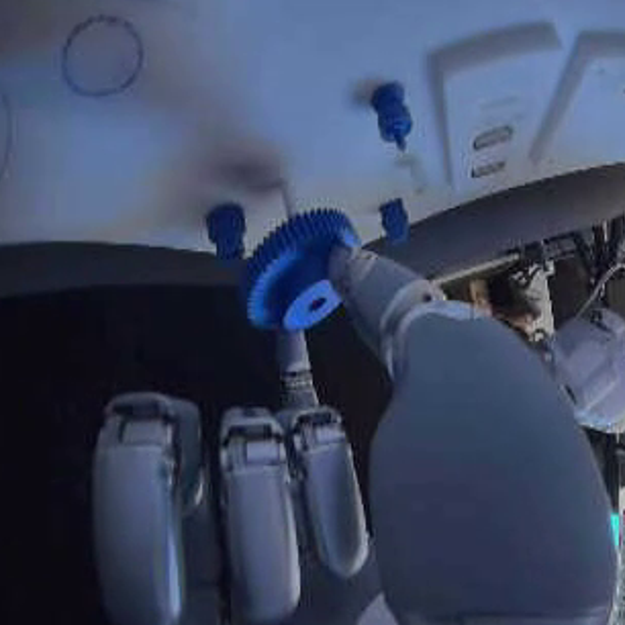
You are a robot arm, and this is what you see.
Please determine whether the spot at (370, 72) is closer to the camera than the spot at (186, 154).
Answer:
yes
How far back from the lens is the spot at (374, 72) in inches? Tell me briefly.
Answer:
The camera is separated from the spot at (374, 72) by 3.8 in.
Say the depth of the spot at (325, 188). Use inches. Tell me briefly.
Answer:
In camera coordinates, the spot at (325, 188) has a depth of 6.9 in.
